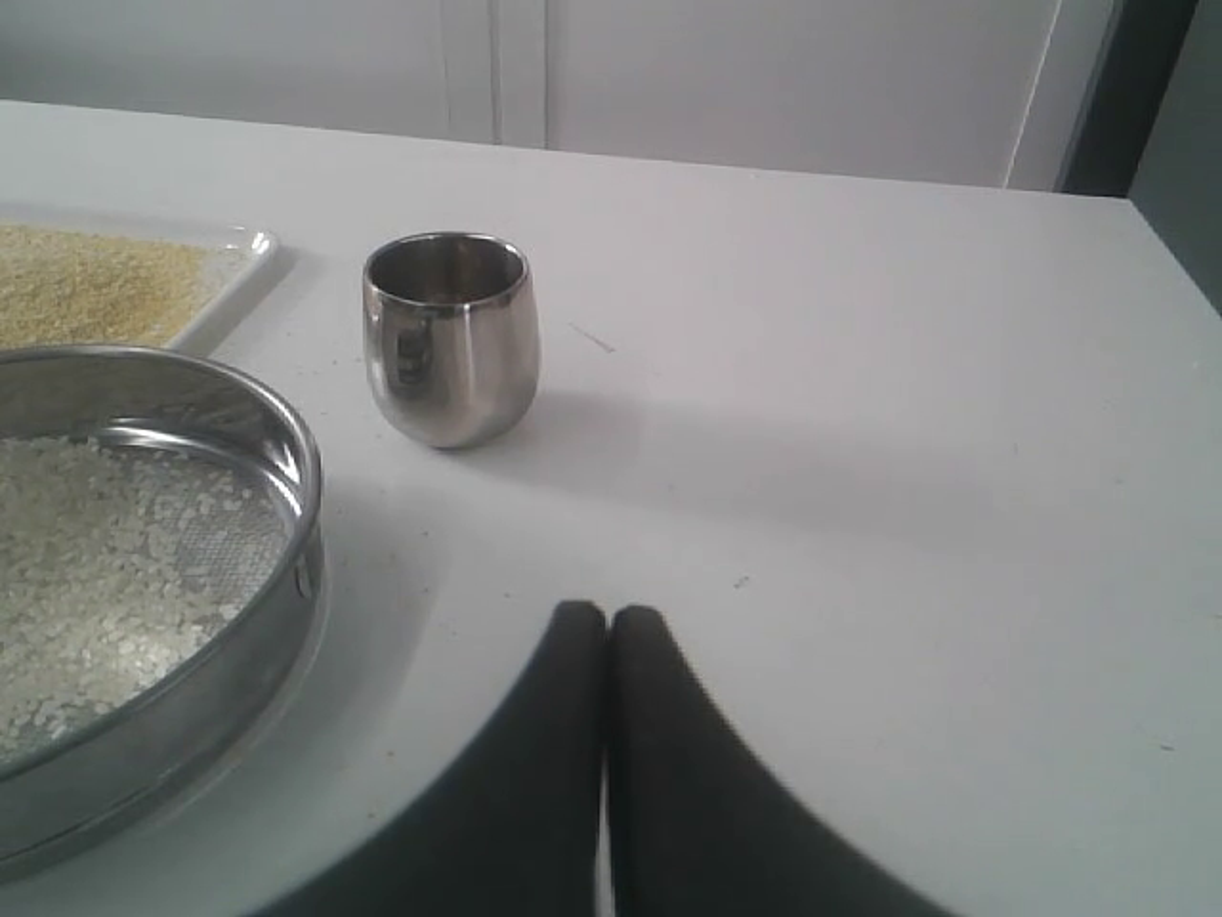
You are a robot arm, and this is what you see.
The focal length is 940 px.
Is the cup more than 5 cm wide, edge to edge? yes
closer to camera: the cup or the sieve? sieve
